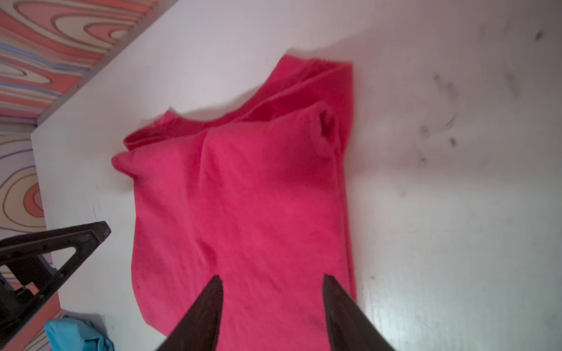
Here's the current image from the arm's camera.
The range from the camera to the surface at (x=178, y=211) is 8.4 in.
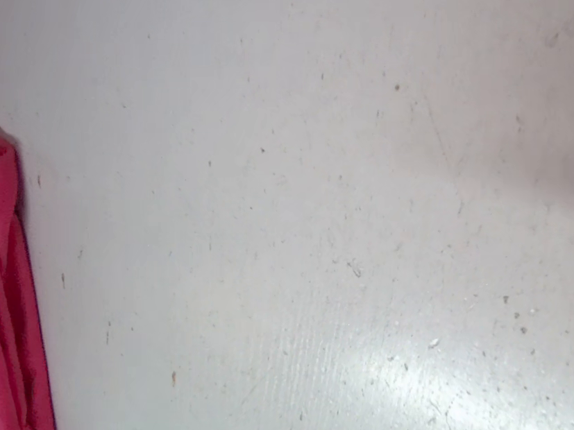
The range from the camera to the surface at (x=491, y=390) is 5.9 in.
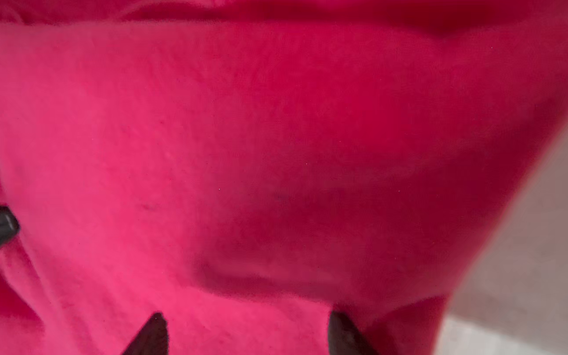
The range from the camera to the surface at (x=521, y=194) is 3.4 in.
